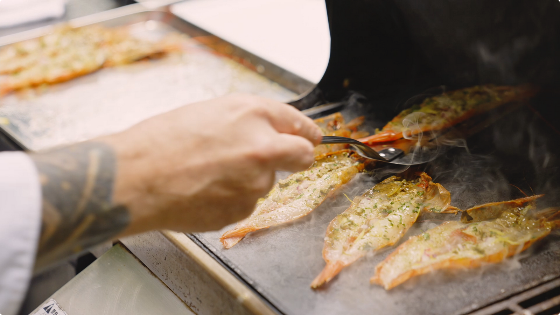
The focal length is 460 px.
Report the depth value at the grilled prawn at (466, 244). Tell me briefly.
I'd say 35.0 cm.
